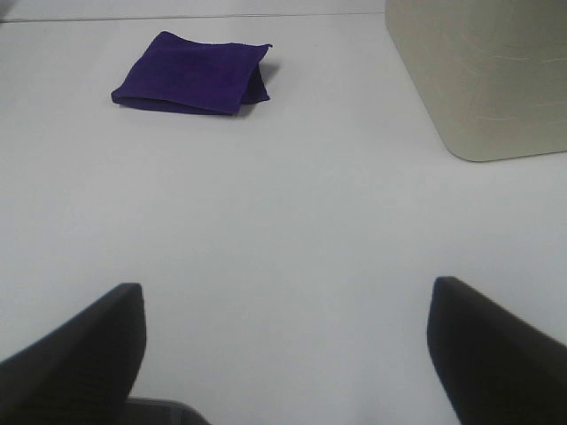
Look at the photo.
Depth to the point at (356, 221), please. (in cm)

Looks like 41.9cm.

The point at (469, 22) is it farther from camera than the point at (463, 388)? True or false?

true

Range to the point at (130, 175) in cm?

Roughly 47.0cm.

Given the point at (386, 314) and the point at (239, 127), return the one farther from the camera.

The point at (239, 127) lies farther out.

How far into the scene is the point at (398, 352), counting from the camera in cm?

Somewhere near 34.0cm.

